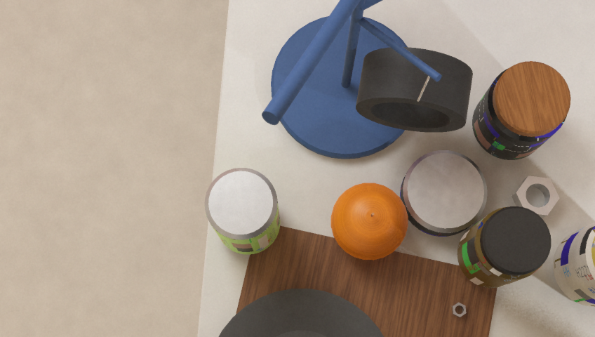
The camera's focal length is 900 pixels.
The range from the camera to the can at column 243, row 210 is 80.7 cm.
The depth at the spot at column 168, row 258 is 157.3 cm.
Comparing the spot at column 67, row 332 with the nut at column 543, row 187, the nearer to the camera is the nut at column 543, row 187.
Looking at the spot at column 266, row 274 and the spot at column 138, row 119, what sits nearer the lens is the spot at column 266, row 274.
